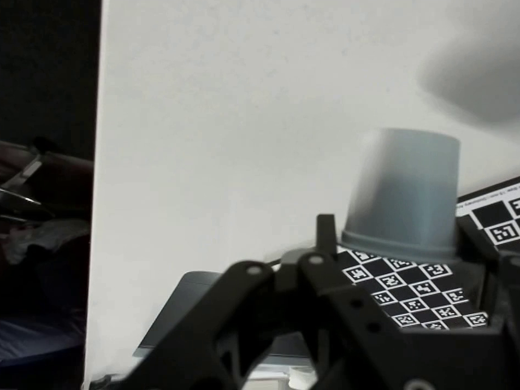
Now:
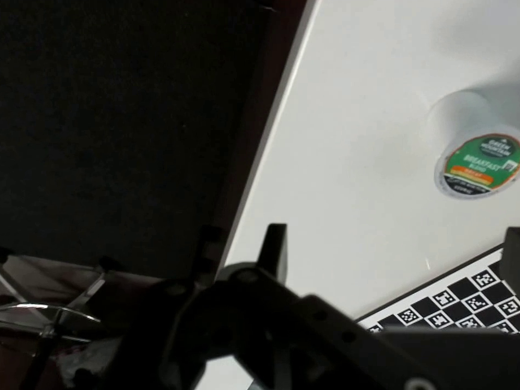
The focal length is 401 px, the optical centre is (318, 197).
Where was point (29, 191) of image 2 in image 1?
out of view
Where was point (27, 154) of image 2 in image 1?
out of view
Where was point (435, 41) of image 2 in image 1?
out of view
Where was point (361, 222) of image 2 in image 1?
[263, 172]
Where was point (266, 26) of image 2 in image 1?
out of view
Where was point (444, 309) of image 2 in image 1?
[364, 265]
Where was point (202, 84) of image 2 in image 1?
out of view
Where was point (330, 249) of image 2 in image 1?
[227, 197]
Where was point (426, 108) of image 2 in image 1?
[343, 33]
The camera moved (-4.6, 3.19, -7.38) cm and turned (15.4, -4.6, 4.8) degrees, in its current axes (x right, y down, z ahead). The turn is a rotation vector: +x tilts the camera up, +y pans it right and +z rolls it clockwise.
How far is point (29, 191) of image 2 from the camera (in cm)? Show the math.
In image 1: out of view, so can't triangulate
Depth by eye ≈ 145.4 cm
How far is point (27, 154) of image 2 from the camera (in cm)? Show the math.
In image 1: out of view, so can't triangulate
Depth by eye ≈ 133.5 cm
